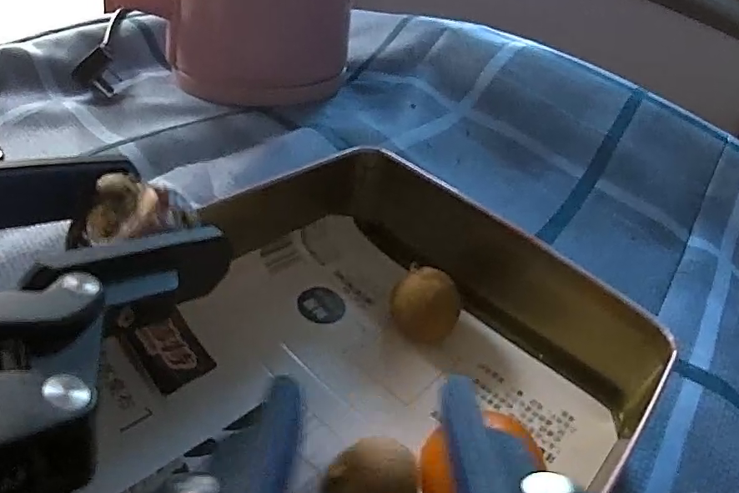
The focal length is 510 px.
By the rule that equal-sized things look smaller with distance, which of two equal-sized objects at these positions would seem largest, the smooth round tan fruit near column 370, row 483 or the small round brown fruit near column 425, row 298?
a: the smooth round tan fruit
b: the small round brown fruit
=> a
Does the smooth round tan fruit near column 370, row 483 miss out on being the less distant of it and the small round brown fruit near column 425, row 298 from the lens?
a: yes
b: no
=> b
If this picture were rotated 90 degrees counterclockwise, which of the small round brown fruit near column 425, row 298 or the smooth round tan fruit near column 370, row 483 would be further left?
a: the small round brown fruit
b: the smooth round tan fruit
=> a
